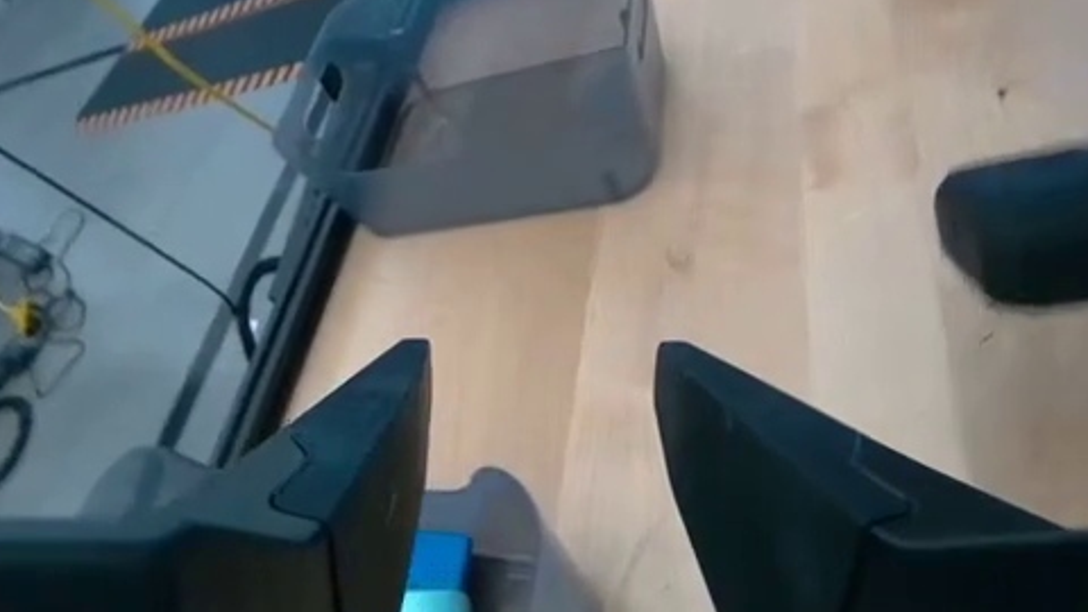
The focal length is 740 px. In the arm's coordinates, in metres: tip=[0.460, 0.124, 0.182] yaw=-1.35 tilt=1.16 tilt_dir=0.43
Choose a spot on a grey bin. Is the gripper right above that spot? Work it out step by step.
Grey bin: pixel (483, 80)
Going straight down, the gripper lands: below the image
Error right in the image ≈ -0.080 m
Error up in the image ≈ 0.352 m
Image right, in the arm's axes = (cos(yaw), sin(yaw)) = (cos(-1.35), sin(-1.35)) = (0.219, -0.976)
Image up, in the arm's axes = (-sin(yaw), cos(yaw)) = (0.976, 0.219)
Move = error right × image right + error up × image up = -0.080 × (0.219, -0.976) + 0.352 × (0.976, 0.219) = (0.326, 0.155) m
Goal = tip + move = (0.460, 0.124) + (0.326, 0.155) = (0.786, 0.279) m
Length of the move = √(0.326² + 0.155²) = 0.361 m
Lined up (within 0.02 m)? 0.361 ≥ 0.02, so no
